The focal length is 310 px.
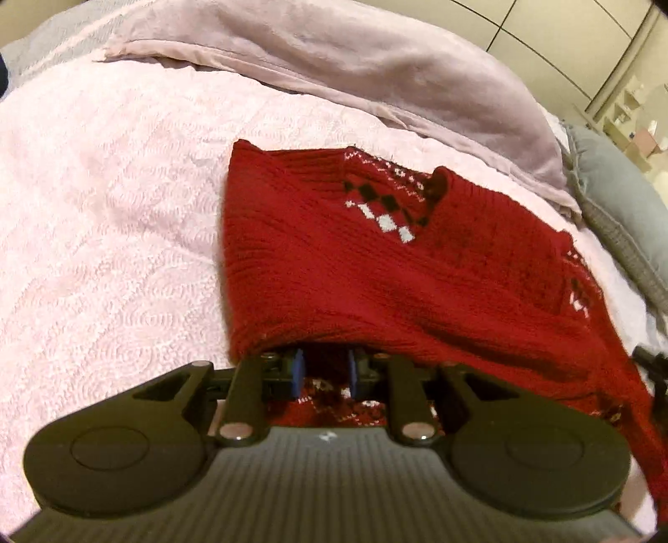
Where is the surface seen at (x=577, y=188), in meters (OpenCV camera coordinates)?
(0.400, -0.135, 0.369)

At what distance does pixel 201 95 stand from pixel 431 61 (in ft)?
0.858

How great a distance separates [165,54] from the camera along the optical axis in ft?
0.812

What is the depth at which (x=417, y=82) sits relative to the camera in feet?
1.004

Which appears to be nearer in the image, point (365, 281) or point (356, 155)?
point (365, 281)

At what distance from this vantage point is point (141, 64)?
248 mm

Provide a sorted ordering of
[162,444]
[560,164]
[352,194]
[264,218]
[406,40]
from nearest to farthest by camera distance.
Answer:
1. [162,444]
2. [264,218]
3. [352,194]
4. [406,40]
5. [560,164]

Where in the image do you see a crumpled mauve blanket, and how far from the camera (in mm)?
[355,71], 293 mm

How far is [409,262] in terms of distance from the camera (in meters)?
0.189

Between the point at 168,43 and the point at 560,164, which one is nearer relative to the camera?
the point at 168,43

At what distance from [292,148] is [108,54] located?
28.0cm

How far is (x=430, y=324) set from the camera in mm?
163

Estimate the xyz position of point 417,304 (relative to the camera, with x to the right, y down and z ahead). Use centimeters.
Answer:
(4.9, 1.8, 16.6)

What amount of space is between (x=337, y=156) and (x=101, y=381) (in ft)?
0.722

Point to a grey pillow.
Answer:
[626, 196]

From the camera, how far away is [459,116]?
33.3 centimetres

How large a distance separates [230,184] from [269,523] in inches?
7.15

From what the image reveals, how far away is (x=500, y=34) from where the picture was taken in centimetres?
120.5

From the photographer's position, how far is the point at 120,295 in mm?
137
